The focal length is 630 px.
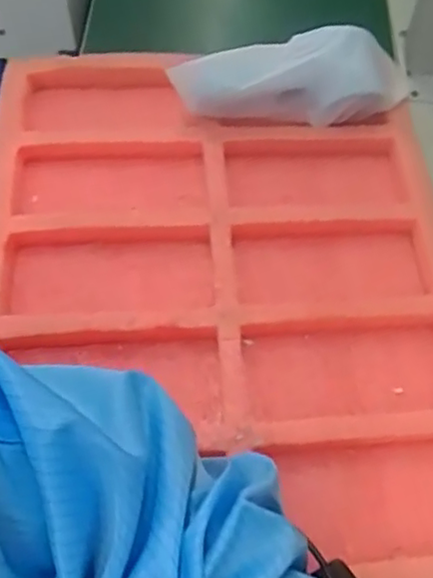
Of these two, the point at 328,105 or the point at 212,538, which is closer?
the point at 212,538

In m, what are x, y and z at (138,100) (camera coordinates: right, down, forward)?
(-0.064, -0.157, 0.533)

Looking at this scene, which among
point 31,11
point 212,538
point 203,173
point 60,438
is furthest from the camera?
point 31,11

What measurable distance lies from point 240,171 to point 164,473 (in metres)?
0.28

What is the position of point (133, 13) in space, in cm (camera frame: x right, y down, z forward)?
(-13.6, -45.9, 106.6)

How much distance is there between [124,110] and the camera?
0.52m

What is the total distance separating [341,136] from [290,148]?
0.04 metres

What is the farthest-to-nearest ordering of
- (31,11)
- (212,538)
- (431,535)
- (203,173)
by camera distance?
(31,11), (203,173), (431,535), (212,538)

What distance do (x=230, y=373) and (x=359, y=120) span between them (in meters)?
0.25

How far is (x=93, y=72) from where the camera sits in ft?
1.74

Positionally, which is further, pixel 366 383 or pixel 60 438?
pixel 366 383

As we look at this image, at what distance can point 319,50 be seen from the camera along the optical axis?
482mm

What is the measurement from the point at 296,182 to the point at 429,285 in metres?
0.13

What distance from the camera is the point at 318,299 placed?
42.6 cm

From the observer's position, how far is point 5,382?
0.25 meters

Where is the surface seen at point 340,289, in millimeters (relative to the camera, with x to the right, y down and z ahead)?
(87, 0, 432)

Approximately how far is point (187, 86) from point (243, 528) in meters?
0.33

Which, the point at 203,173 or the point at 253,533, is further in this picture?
the point at 203,173

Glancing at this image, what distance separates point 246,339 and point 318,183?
147 mm

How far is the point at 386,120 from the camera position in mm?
512

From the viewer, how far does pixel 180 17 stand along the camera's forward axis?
3.919 ft

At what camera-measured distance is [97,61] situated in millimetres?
527

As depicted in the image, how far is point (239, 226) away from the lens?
0.46 metres
